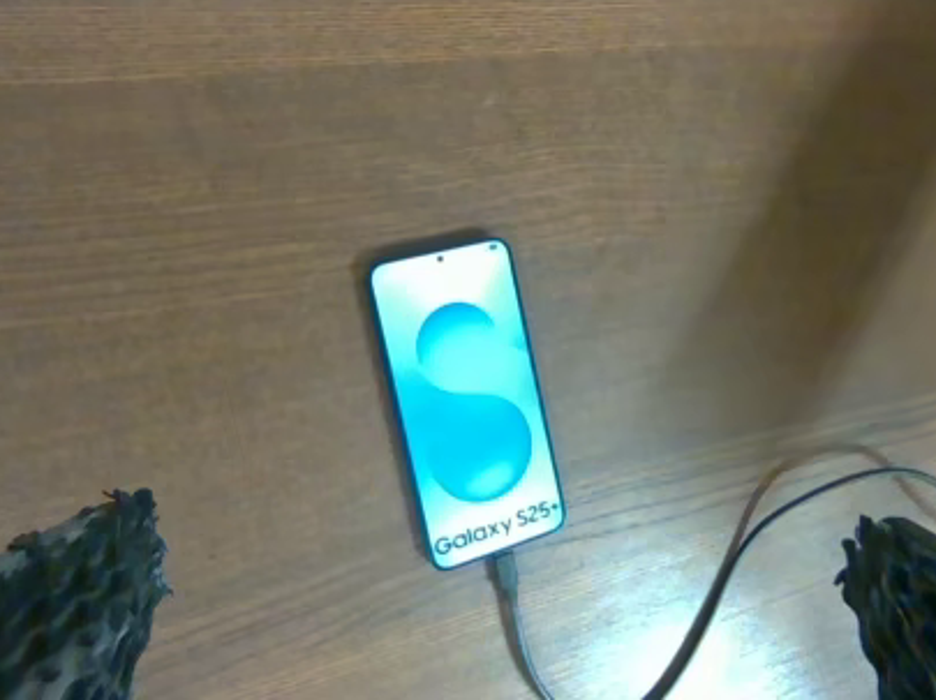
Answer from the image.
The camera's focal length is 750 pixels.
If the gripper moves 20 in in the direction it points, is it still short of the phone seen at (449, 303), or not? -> no
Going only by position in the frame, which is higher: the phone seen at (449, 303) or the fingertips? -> the phone seen at (449, 303)
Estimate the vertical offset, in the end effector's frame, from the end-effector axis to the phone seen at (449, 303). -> down by 4.0 in
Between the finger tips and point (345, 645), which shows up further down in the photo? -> point (345, 645)
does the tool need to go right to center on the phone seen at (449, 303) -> no
